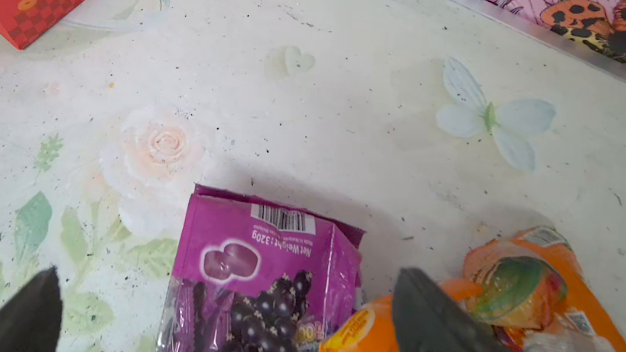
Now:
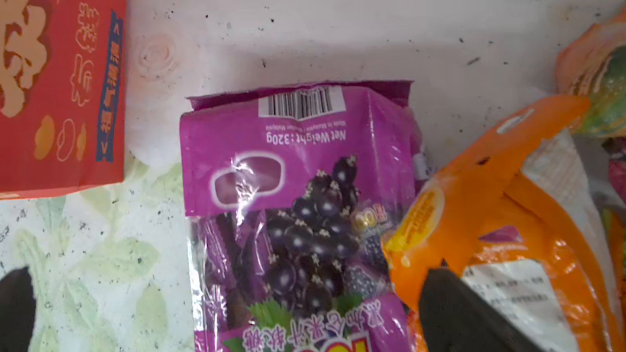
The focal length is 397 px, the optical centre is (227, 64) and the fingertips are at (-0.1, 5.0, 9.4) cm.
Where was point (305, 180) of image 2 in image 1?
[272, 278]
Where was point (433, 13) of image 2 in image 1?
[386, 191]
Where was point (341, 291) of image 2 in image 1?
out of view
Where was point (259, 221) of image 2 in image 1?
[227, 301]
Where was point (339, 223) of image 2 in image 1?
[287, 325]
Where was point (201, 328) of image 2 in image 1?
out of view
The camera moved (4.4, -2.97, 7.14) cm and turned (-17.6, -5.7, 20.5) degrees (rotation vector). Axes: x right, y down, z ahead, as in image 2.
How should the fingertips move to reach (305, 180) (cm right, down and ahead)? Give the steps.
Same point in image 1: (272, 278)
Lens distortion: small, but non-square pixels can throw off triangulation
Depth by eye ≈ 20.1 cm
Right of the camera ≈ 4.0 cm
Down from the camera ≈ 5.5 cm
Offset = (right, down, depth) - fingertips = (4.0, 5.5, 20.1) - (-0.1, 5.0, 9.4) = (4.1, 0.5, 10.7) cm
Between the fingers? no
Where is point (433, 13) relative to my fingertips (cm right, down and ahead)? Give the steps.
Same point in image 1: (386, 191)
Lens distortion: small, but non-square pixels can throw off triangulation
Depth by eye ≈ 26.4 cm
Right of the camera ≈ 13.7 cm
Down from the camera ≈ -3.1 cm
Offset = (right, down, depth) - fingertips = (13.7, -3.1, 26.4) - (-0.1, 5.0, 9.4) = (13.8, -8.1, 17.0) cm
Between the fingers? no
